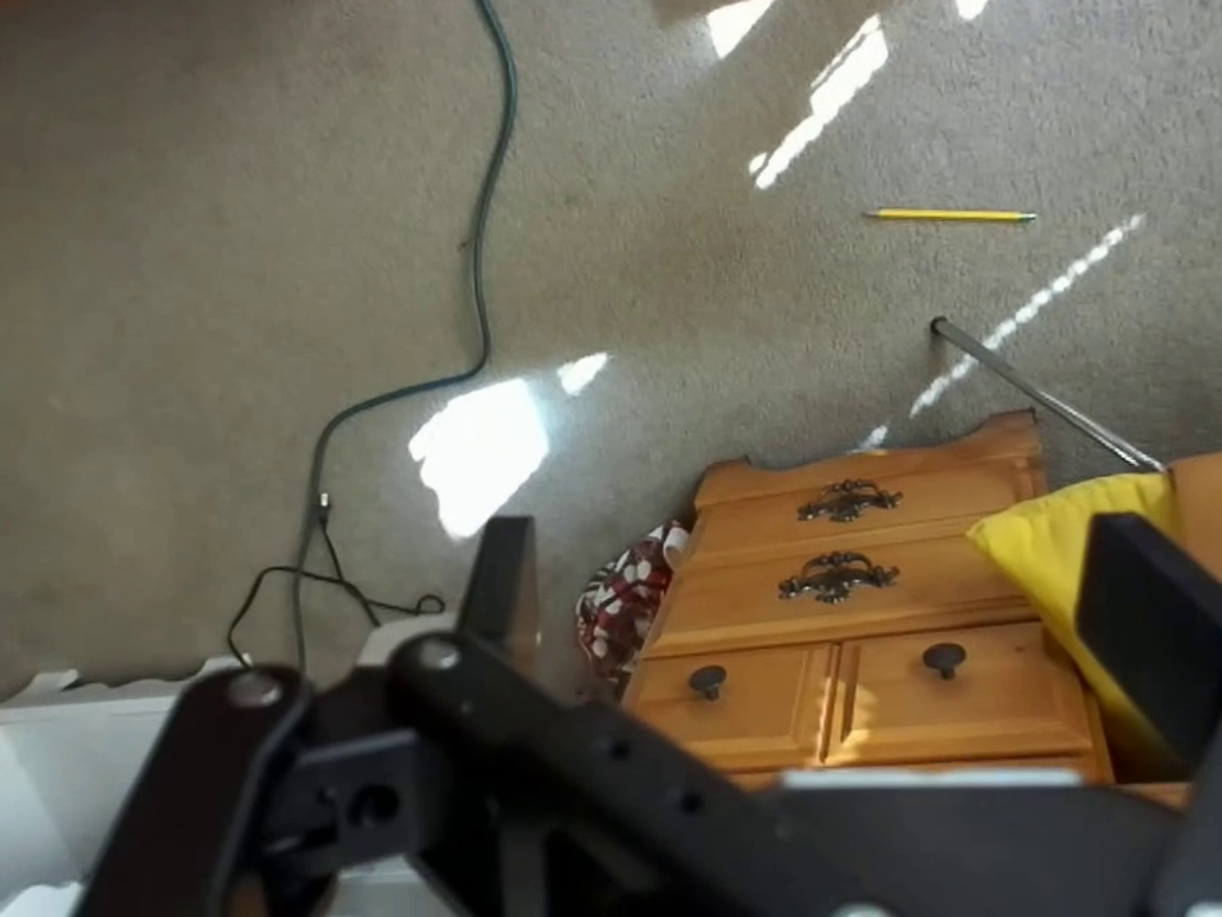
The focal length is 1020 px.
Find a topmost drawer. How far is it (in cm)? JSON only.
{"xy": [861, 498], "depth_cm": 103.0}
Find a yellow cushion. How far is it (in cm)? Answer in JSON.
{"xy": [1028, 537], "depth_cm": 71.0}
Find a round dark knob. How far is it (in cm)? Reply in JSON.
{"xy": [942, 657], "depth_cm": 75.3}
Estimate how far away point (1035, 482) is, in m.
0.96
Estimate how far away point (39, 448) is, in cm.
157.1
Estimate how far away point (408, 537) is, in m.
1.42
